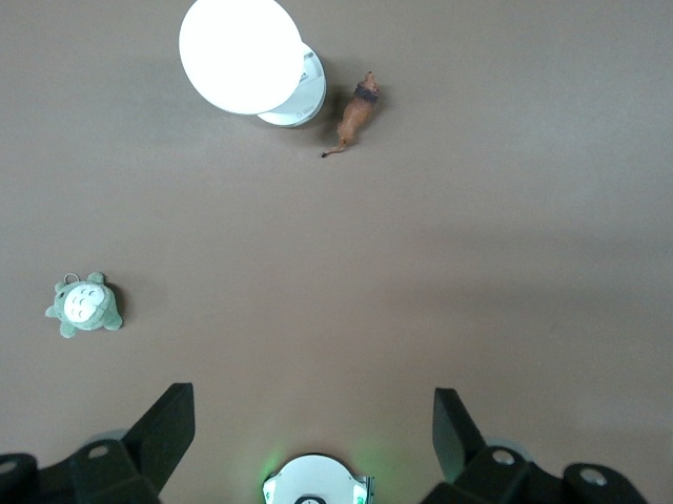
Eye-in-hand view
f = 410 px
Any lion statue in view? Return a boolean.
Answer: True
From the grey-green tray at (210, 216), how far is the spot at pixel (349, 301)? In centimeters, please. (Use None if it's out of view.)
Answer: None
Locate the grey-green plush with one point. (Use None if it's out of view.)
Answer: (85, 305)
